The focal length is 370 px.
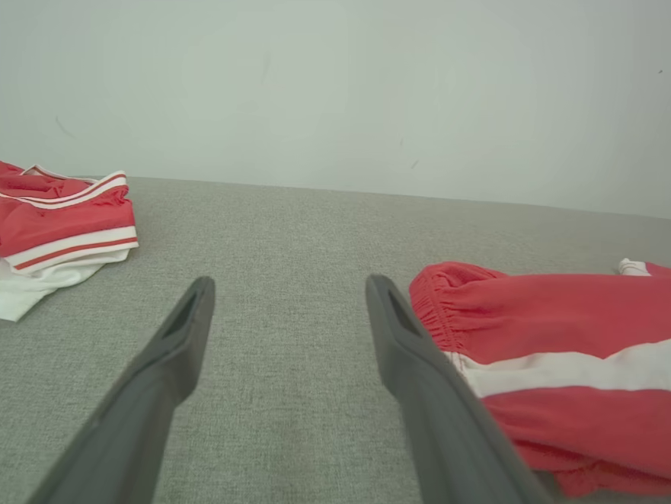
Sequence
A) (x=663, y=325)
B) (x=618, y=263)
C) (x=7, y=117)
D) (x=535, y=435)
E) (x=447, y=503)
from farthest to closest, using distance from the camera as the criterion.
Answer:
(x=7, y=117) > (x=618, y=263) > (x=663, y=325) > (x=535, y=435) > (x=447, y=503)

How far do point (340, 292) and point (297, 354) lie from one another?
0.07 m

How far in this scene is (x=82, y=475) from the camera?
50mm

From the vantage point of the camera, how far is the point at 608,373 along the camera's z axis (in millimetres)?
209

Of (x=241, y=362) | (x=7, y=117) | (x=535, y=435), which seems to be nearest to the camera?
(x=535, y=435)

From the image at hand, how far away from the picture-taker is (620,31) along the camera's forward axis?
2.144ft

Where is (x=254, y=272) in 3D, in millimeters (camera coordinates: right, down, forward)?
(-66, 17, 296)

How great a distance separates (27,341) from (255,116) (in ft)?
1.68

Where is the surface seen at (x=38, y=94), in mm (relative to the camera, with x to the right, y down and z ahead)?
(-485, -261, 553)

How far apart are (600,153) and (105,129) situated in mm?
891

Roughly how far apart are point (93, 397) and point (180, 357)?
0.16m

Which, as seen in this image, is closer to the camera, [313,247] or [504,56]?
[313,247]

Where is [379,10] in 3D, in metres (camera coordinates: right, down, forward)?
(0.065, -0.363, 0.586)

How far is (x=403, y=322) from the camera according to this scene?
3.65 inches

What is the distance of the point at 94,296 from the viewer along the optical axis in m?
0.25

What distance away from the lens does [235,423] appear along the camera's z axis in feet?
0.63

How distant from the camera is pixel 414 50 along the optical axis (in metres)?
0.62

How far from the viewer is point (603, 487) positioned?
183mm

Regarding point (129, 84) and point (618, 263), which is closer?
point (618, 263)

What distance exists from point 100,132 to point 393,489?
2.235ft

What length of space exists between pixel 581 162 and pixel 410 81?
36.9cm

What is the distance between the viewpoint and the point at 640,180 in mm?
785

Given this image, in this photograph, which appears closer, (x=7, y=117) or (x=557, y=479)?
(x=557, y=479)
